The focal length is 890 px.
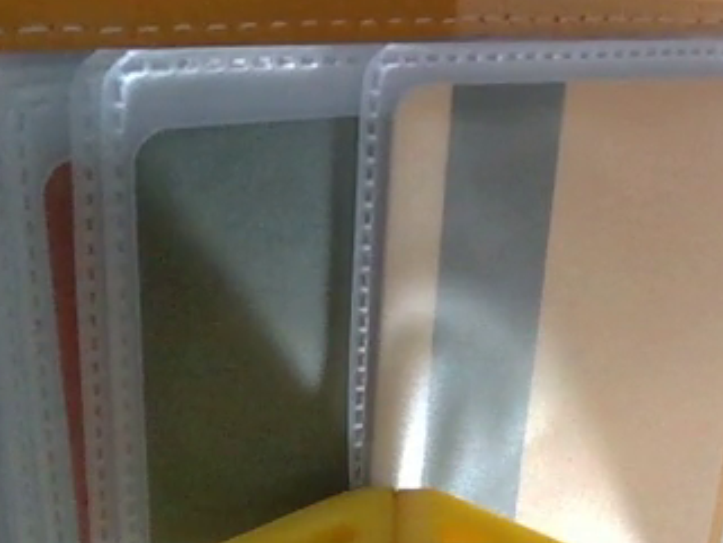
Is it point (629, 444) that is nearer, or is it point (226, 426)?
point (226, 426)

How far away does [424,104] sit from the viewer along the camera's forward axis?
8.4 cm

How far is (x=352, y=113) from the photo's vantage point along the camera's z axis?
82 millimetres

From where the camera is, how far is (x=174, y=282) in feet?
0.263

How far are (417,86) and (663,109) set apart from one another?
31 mm

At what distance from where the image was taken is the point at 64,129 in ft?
0.234

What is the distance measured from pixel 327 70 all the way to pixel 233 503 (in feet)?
0.147

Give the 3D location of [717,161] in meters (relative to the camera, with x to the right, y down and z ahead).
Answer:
(0.042, -0.013, 0.102)

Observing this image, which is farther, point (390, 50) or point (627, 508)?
point (627, 508)

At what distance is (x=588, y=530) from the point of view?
0.117 metres

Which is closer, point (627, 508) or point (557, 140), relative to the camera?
point (557, 140)

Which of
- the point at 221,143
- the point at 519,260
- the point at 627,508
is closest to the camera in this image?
the point at 221,143

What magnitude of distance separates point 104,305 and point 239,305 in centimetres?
1.2

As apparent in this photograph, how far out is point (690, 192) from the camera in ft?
0.337

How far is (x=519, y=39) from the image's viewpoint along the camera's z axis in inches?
3.58

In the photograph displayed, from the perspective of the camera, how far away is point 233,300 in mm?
84

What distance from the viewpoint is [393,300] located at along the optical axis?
3.62 inches

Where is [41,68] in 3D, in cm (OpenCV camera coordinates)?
(-2.6, -1.7, 7.2)

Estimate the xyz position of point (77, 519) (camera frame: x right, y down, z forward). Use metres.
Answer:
(-0.027, 0.023, 0.086)

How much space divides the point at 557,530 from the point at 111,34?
8.1 cm

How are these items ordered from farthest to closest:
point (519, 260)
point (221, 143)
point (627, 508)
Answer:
point (627, 508) → point (519, 260) → point (221, 143)

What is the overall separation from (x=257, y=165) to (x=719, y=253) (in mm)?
61

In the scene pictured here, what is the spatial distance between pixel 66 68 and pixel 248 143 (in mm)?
16
